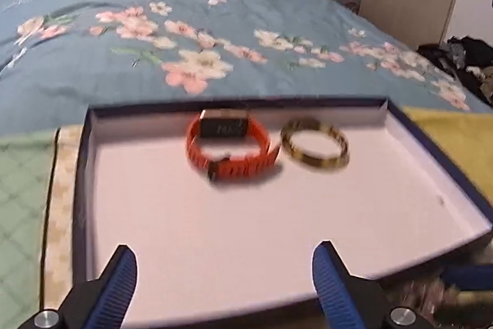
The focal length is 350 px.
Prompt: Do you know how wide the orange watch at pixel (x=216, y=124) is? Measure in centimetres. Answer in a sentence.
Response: The physical width of the orange watch at pixel (x=216, y=124) comes out to 6.8 centimetres.

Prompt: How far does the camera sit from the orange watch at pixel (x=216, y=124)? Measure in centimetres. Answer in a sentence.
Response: The orange watch at pixel (x=216, y=124) appears at a camera distance of 28.3 centimetres.

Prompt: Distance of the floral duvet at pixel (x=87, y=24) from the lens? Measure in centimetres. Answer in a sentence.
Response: The depth of the floral duvet at pixel (x=87, y=24) is 60.9 centimetres.

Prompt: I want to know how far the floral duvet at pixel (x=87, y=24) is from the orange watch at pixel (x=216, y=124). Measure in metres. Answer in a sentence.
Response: Measured in 3D, the distance from the floral duvet at pixel (x=87, y=24) to the orange watch at pixel (x=216, y=124) is 0.482 metres.

